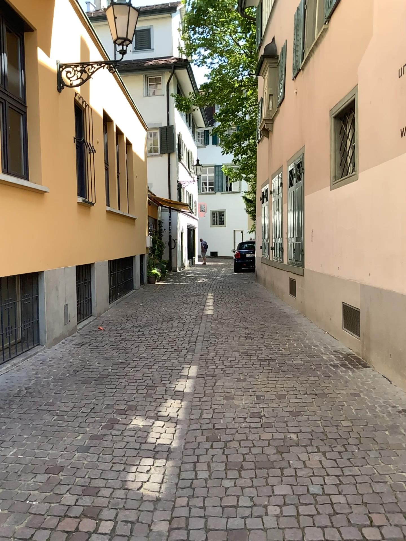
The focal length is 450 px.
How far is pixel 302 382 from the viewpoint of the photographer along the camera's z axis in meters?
4.45

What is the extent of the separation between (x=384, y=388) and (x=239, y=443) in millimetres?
1758

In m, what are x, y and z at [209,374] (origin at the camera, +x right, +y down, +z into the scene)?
(0.06, 1.13, 4.86)

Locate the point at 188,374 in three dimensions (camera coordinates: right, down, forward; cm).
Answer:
(-17, 114, 488)

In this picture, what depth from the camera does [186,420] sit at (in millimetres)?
3688

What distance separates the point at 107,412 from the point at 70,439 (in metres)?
0.55

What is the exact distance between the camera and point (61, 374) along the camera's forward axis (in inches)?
187

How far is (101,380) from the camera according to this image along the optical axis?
15.1ft

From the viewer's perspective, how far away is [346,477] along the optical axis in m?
2.74

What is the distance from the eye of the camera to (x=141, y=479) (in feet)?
9.14

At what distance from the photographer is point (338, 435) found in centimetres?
330

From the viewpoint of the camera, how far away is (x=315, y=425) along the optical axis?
3.49m

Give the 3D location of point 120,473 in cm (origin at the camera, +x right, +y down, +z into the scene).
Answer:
(-53, 129, 285)

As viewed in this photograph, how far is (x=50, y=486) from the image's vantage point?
270 cm

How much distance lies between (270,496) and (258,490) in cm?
9
